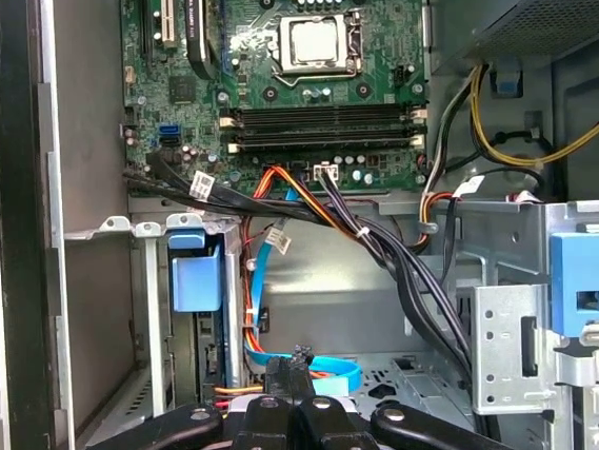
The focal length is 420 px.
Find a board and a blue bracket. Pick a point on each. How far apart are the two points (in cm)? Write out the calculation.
Board: at (164, 94), depth ≈ 34.0 cm
Blue bracket: at (574, 252), depth ≈ 18.2 cm
Difference in the image plane ≈ 24.5 cm
Depth difference = 34.0 - 18.2 = 15.8 cm
Distance = √(difference in the image plane² + depth difference²) = √(24.5² + 15.8²) = 29.2 cm
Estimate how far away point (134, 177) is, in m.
0.307
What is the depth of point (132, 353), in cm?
33.8
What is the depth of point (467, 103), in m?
0.336
